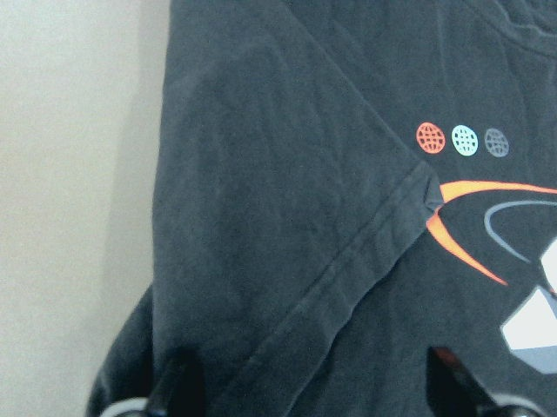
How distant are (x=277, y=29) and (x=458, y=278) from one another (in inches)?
6.93

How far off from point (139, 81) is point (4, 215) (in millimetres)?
87

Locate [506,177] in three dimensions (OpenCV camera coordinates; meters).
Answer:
(0.156, -0.023, 0.278)

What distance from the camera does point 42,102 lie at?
0.181m

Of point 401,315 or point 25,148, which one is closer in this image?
point 25,148

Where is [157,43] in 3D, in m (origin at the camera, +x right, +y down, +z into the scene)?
(-0.063, -0.088, 0.212)

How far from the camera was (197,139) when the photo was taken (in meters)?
0.175

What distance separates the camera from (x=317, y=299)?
18.4 cm

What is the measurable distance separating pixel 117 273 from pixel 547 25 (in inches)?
15.29

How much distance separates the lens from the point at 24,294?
152 millimetres

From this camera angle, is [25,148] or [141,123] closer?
[25,148]

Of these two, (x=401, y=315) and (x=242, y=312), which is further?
(x=401, y=315)

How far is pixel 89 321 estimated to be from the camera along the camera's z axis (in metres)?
0.156

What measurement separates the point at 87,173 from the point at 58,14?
0.289 feet

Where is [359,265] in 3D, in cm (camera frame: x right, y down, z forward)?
(4.1, 2.8, 20.5)

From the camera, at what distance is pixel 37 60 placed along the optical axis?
188 millimetres

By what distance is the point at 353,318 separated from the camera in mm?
202

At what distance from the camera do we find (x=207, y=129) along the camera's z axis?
0.179 m

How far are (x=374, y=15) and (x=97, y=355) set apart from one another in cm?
26.0

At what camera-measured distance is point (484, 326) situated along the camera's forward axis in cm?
23.2

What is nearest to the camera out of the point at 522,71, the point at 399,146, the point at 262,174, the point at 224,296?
the point at 224,296

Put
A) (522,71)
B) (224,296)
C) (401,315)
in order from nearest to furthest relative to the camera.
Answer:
(224,296) → (401,315) → (522,71)

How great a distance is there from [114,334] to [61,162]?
0.078 meters
